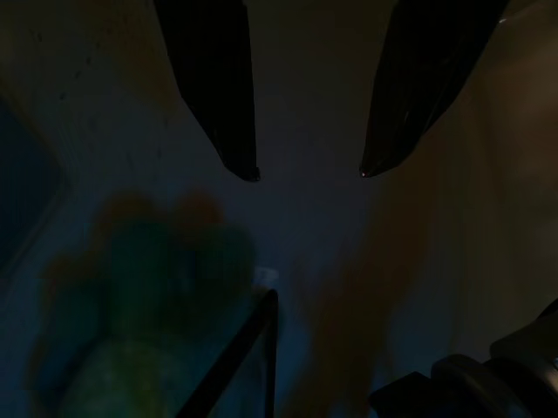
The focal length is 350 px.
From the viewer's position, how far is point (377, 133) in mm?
92

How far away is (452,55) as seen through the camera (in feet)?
0.22

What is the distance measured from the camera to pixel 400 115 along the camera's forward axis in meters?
0.08

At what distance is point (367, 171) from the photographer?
0.10 meters
